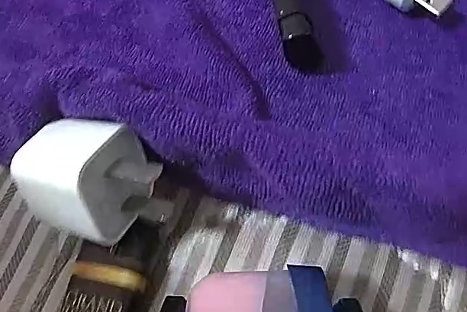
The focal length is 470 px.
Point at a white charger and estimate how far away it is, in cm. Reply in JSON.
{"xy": [84, 177], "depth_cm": 11.0}
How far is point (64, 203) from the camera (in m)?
0.115
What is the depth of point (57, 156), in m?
0.113
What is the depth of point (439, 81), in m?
0.157
